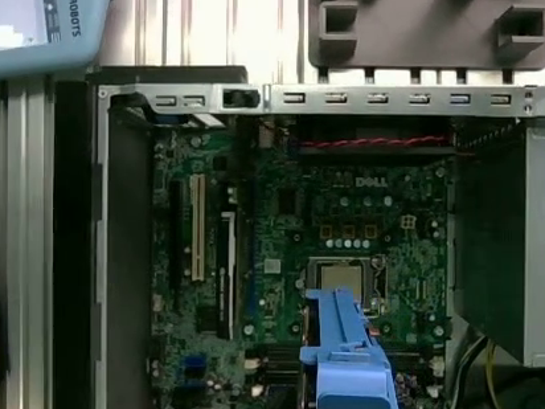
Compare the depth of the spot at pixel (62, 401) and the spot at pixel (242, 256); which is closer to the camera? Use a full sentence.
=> Between the spot at pixel (242, 256) and the spot at pixel (62, 401), the nearer to the camera turns out to be the spot at pixel (62, 401).
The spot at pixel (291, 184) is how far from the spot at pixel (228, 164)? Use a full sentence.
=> Going straight from the spot at pixel (228, 164) to the spot at pixel (291, 184) covers 2.2 inches.
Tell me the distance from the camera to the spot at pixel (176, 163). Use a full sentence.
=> The spot at pixel (176, 163) is at a depth of 17.3 inches.
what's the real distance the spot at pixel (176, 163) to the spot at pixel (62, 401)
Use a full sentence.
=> Measured in 3D, the distance from the spot at pixel (176, 163) to the spot at pixel (62, 401) is 8.3 inches.
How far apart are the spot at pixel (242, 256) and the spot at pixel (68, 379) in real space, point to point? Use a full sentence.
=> Taking depth into account, the spot at pixel (242, 256) and the spot at pixel (68, 379) are 5.5 inches apart.
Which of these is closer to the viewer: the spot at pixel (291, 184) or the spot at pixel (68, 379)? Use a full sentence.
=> In the depth comparison of the spot at pixel (291, 184) and the spot at pixel (68, 379), the closer one is the spot at pixel (68, 379).
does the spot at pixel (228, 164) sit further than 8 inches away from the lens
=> Yep
